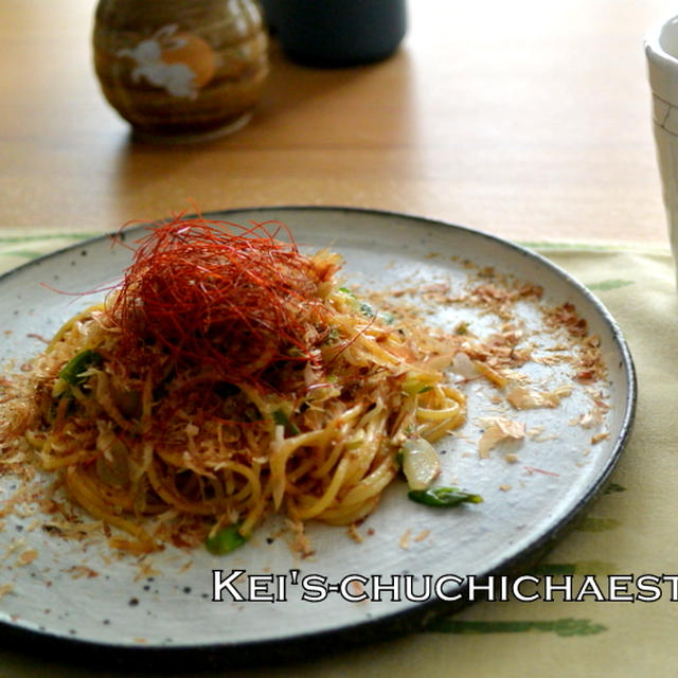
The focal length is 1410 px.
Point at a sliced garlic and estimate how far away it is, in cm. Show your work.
Position in the image: (420, 463)
Edges: (416, 438), (424, 488)
Size in the image = sqrt((424 - 416)^2 + (488 - 438)^2) = 51 px
True size ≈ 1.7 cm
Depth = focal length * true size / size in the image = 1410 * 1.7 / 51 = 47.0 cm
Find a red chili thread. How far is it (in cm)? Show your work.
Position in the image: (219, 298)
Edges: (116, 298), (321, 302)
Size in the image = sqrt((321 - 116)^2 + (302 - 298)^2) = 205 px
True size ≈ 7.1 cm
Depth = focal length * true size / size in the image = 1410 * 7.1 / 205 = 48.8 cm
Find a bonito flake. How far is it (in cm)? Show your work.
Position in the image: (499, 433)
Edges: (478, 446), (522, 422)
Size in the image = sqrt((522 - 478)^2 + (446 - 422)^2) = 50 px
True size ≈ 1.7 cm
Depth = focal length * true size / size in the image = 1410 * 1.7 / 50 = 47.9 cm
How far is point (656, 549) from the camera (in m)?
0.43
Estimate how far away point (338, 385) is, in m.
0.48
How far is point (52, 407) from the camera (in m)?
0.49
